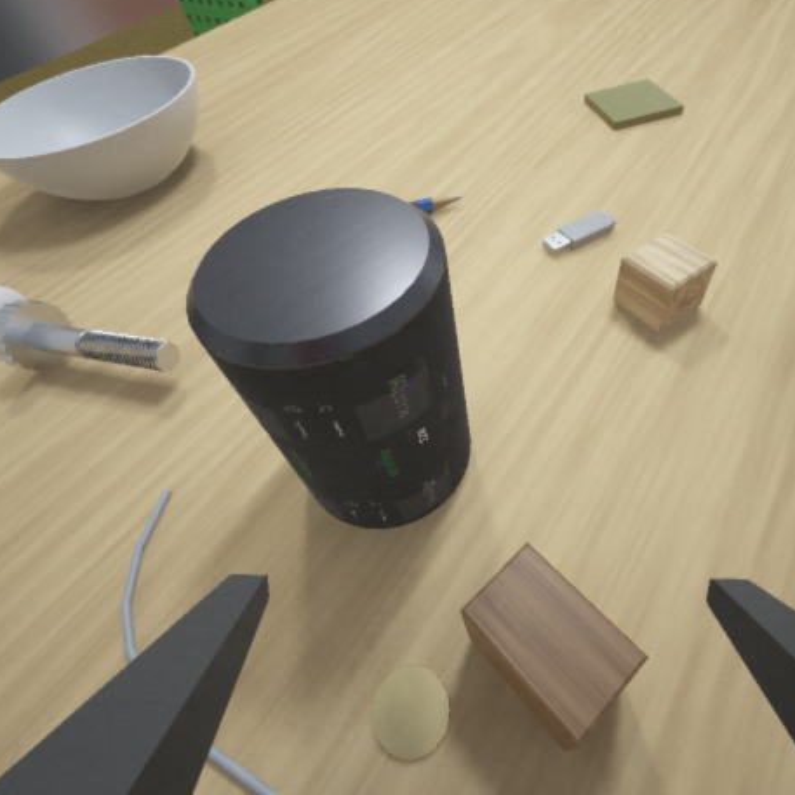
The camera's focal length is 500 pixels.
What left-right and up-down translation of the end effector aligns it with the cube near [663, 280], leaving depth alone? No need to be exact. 9 cm right, then 6 cm up
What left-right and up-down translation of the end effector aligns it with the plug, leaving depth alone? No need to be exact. 7 cm right, then 8 cm up
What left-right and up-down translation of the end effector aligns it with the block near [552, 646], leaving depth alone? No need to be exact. 2 cm right, then 3 cm down
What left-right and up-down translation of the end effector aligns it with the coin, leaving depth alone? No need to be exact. 2 cm left, then 7 cm down
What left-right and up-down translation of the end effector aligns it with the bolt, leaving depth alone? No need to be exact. 22 cm left, then 3 cm up
